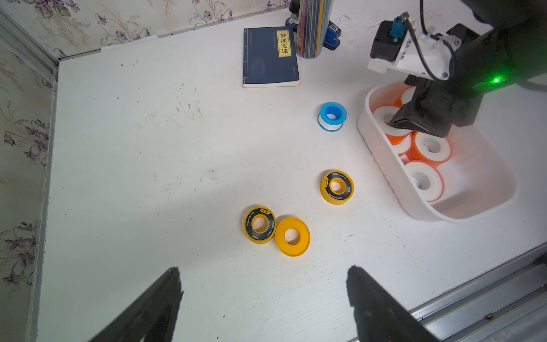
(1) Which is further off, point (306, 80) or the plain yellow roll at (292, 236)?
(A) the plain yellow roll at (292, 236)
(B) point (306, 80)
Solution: B
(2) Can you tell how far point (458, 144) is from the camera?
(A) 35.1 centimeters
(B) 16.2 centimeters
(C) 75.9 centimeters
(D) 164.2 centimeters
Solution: A
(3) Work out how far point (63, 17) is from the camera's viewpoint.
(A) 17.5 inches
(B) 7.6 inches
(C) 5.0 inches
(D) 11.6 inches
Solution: A
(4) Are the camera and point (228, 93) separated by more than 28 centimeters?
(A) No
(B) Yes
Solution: B
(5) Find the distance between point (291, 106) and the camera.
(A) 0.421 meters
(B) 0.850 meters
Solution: A
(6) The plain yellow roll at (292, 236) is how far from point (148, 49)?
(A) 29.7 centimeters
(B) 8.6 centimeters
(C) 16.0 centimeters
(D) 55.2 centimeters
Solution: D
